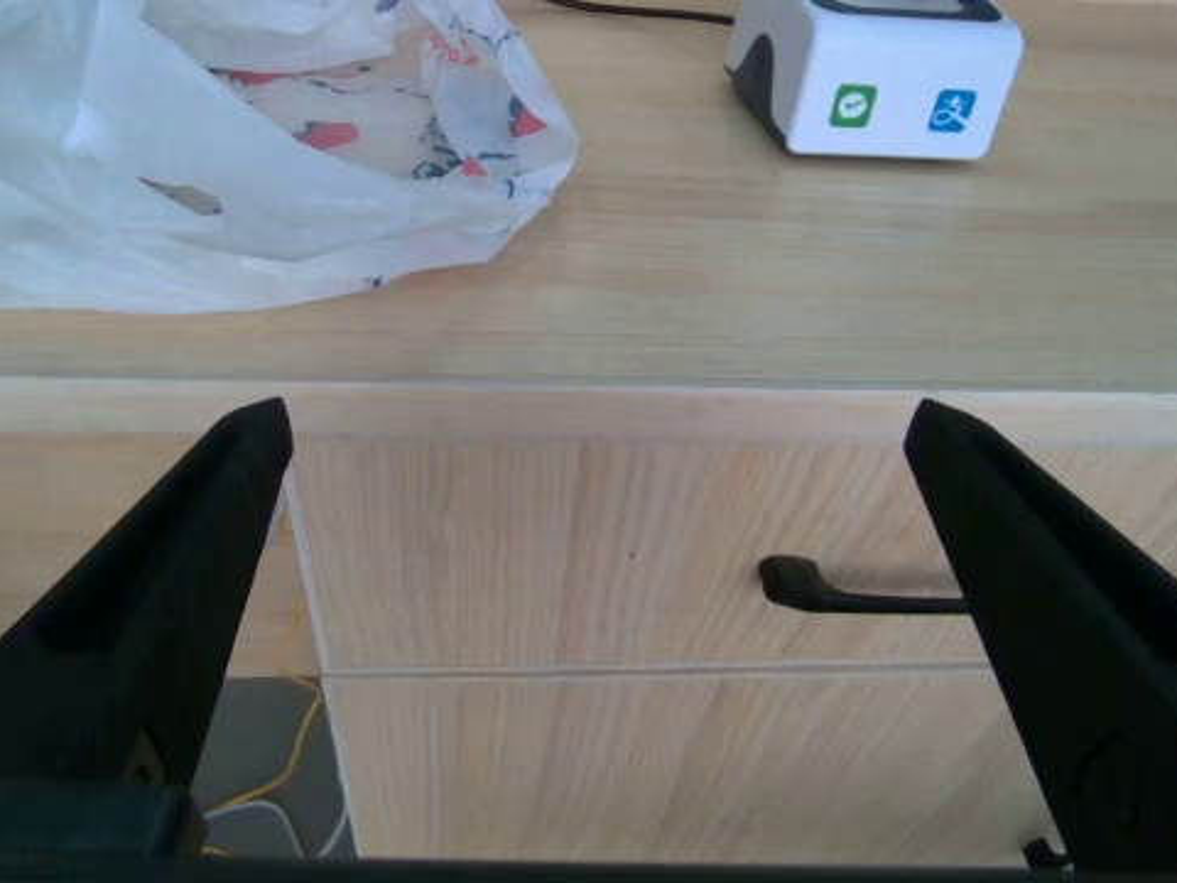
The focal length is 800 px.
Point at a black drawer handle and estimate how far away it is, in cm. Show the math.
Location: (800, 589)
Endpoints: (760, 573), (926, 615)
Size in the image = sqrt((926 - 760)^2 + (615 - 573)^2) = 171 px
Physical size: about 6.3 cm
Depth = focal length * physical size / size in the image = 800 * 6.3 / 171 = 29.5 cm
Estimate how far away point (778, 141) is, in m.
0.348
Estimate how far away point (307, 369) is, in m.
0.216
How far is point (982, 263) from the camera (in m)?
0.285
